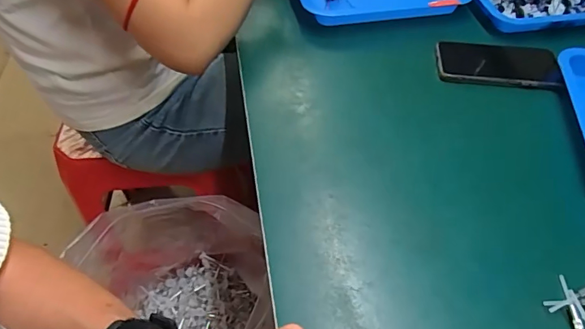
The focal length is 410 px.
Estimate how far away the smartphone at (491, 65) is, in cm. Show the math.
Edges: (436, 60), (560, 71)
Real size across the view ≈ 16.8 cm
Size in pixels = sqrt((560 - 436)^2 + (71 - 60)^2) = 124 px
Depth = focal length * real size / size in pixels = 410 * 16.8 / 124 = 55.5 cm
